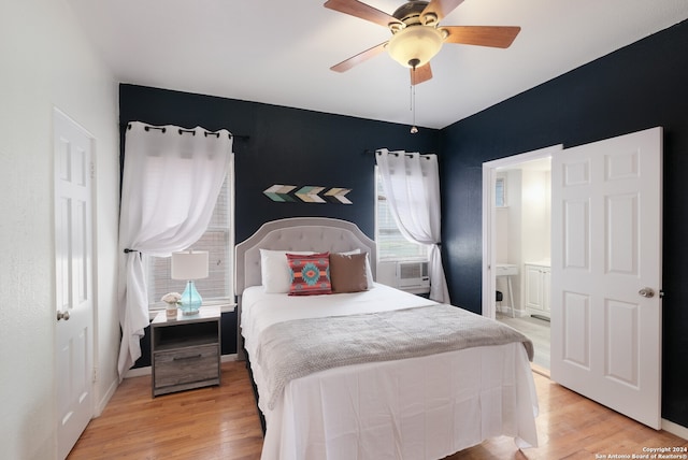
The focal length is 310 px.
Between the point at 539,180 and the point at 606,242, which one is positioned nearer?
the point at 606,242

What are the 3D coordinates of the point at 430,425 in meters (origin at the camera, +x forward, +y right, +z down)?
(1.71, 0.47, 1.06)

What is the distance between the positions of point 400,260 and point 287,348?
269 cm

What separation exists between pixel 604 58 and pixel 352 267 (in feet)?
8.97

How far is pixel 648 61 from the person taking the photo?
230 cm

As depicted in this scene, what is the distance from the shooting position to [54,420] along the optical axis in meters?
1.73

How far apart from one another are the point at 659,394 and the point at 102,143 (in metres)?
4.54

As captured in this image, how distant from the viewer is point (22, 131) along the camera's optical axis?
146cm

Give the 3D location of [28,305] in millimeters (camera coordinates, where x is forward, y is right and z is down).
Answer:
(1515, -1520, 365)

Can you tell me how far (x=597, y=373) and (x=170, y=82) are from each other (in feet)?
14.8

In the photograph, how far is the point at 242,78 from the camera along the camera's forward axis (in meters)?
2.90

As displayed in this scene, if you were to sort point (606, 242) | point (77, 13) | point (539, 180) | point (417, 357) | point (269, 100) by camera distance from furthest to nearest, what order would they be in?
point (539, 180), point (269, 100), point (606, 242), point (77, 13), point (417, 357)

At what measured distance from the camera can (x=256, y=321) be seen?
2.30 meters

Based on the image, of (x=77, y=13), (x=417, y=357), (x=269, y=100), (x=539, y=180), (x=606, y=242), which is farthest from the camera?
(x=539, y=180)

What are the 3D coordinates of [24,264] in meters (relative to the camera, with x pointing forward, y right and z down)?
(1.48, -1.50, 0.16)

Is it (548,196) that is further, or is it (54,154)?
(548,196)

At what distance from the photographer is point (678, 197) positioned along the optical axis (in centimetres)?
216

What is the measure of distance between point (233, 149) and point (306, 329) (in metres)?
2.30

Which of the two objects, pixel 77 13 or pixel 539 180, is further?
pixel 539 180

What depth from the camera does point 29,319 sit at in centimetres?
152

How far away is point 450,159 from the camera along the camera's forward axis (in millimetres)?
4234

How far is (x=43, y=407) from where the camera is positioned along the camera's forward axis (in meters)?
1.62

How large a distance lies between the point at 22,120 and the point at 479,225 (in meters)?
3.91
